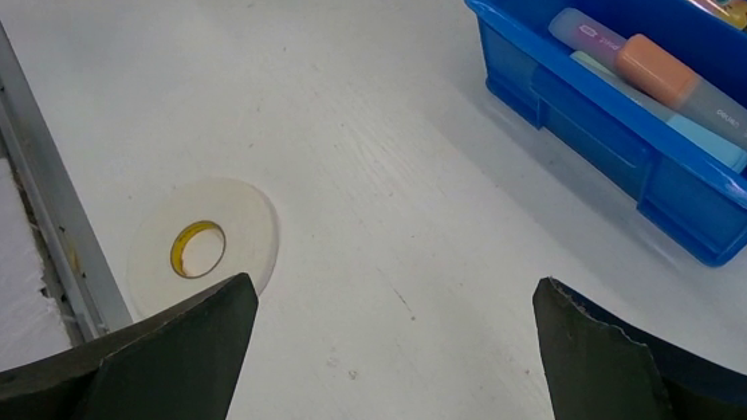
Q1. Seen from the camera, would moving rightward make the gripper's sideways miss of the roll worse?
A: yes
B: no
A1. A

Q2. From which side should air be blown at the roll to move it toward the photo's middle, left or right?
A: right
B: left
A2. B

